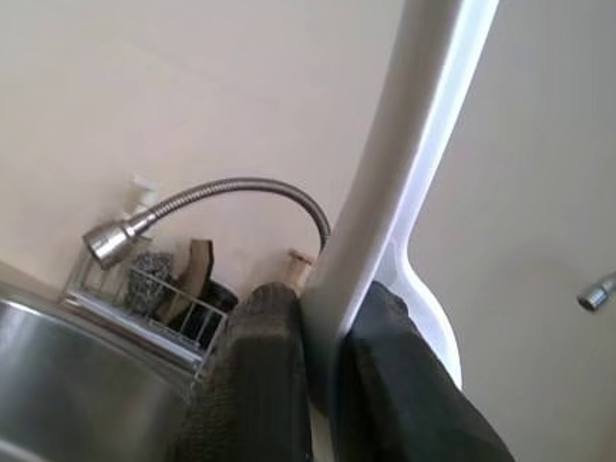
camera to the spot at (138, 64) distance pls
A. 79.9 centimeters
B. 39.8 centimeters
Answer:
A. 79.9 centimeters
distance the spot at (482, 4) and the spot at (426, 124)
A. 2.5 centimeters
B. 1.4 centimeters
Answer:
B. 1.4 centimeters
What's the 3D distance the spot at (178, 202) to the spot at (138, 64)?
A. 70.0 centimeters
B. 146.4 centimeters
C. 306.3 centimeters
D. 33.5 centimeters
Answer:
D. 33.5 centimeters
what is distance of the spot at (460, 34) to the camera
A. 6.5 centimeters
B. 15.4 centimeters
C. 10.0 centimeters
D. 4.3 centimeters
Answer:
A. 6.5 centimeters
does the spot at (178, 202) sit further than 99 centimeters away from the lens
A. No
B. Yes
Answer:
A. No
